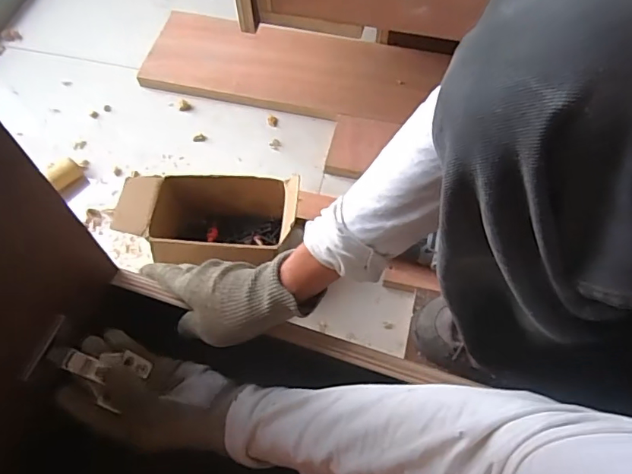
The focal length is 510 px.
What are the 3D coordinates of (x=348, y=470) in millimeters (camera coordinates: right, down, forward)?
(24, 170, 368)

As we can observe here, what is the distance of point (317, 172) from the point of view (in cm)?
75.1

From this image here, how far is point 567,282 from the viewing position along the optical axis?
240 mm

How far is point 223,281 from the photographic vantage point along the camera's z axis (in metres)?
0.455

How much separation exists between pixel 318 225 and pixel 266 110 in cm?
42.3

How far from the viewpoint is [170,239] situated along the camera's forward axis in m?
0.578

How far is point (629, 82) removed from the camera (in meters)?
0.176

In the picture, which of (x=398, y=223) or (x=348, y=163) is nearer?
(x=398, y=223)

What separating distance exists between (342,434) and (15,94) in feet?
2.472

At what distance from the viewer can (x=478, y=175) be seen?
225mm

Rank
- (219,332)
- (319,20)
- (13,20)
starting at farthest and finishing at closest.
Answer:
(13,20)
(319,20)
(219,332)

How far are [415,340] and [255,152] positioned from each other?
1.214 feet

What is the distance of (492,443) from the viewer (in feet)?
0.995

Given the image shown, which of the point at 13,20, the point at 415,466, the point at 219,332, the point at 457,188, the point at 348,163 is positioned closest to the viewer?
the point at 457,188

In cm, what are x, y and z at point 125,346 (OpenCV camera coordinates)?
(-18.3, 10.6, 49.0)

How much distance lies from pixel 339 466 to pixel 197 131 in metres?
0.568

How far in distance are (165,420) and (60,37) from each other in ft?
2.428

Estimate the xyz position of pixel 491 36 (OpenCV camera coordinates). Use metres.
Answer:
(0.074, -0.084, 0.212)

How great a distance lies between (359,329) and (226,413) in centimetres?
23.0

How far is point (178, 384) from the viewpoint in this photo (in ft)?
1.560

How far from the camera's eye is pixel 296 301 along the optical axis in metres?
0.436

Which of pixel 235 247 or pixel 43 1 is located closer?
pixel 235 247

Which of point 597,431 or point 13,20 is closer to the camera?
point 597,431
